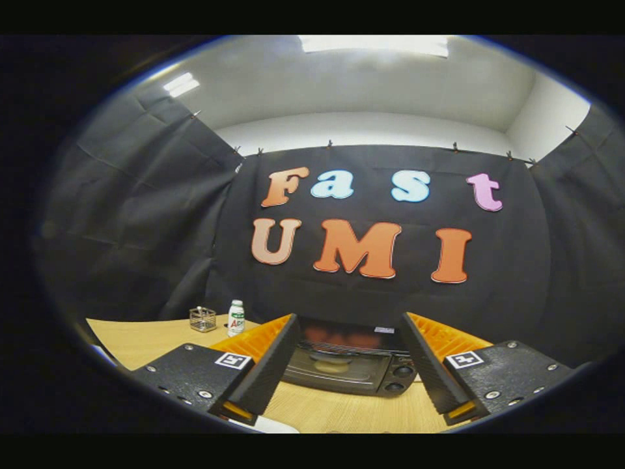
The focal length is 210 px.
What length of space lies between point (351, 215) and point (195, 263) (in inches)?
37.71

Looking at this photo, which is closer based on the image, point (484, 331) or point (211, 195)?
point (484, 331)

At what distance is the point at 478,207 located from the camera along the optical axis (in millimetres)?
695

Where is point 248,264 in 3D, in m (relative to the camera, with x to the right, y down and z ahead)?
(-0.344, 0.178, 1.065)

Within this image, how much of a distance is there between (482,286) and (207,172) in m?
1.61

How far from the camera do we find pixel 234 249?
1.13m

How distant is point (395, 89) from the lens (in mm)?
1251

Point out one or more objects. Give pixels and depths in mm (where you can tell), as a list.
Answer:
- small white bottle (235, 318): 621 mm
- toaster oven (347, 368)
- little wire basket (202, 319)

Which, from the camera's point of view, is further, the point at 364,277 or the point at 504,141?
the point at 504,141

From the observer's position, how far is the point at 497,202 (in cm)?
65.4

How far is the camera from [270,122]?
180.1 centimetres

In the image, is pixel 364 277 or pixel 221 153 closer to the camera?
pixel 364 277

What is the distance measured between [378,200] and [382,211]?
0.06m

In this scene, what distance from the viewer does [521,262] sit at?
547 millimetres

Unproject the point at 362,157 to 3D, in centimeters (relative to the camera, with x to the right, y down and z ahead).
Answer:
(23.7, -44.9, 97.9)

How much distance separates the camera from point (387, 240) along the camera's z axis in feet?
2.68

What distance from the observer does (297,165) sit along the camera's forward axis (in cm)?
112.2

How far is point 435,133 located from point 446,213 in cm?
110.3
